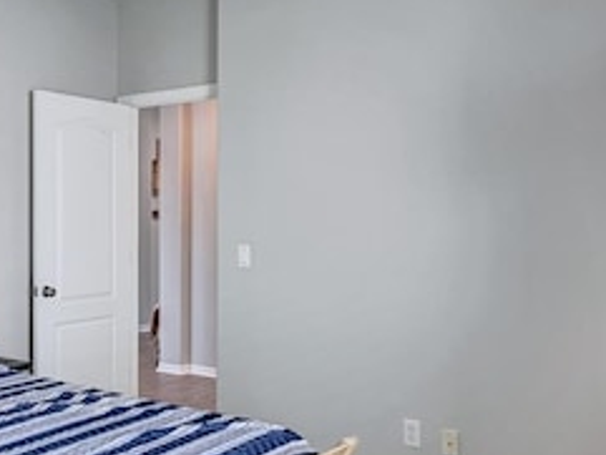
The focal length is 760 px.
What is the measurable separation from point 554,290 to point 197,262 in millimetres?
3515

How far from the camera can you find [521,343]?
10.1 ft

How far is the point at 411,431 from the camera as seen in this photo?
3.32m

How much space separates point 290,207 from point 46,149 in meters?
1.33

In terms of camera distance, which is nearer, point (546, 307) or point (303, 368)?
point (546, 307)

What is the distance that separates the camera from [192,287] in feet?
19.9

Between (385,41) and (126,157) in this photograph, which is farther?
(126,157)

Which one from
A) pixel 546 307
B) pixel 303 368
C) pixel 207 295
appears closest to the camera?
pixel 546 307

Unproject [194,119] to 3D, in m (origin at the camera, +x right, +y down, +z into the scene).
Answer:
(-0.89, -0.88, 6.08)

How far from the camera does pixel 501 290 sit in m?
3.11

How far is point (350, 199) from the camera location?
3.44 meters

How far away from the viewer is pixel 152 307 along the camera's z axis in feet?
24.9

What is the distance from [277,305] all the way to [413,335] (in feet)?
2.23

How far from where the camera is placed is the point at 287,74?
3.60 m

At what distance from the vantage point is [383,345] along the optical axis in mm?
3371

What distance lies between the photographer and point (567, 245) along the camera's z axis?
299 cm

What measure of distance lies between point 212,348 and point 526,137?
11.8 feet

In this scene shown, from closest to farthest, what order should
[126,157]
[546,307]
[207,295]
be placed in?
[546,307]
[126,157]
[207,295]

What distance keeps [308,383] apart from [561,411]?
108 centimetres

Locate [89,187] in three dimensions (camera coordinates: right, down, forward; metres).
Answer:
(-1.19, -0.22, 4.06)

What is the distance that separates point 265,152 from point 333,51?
0.57 metres

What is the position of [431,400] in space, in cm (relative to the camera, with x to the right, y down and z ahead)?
(50, 72, 327)
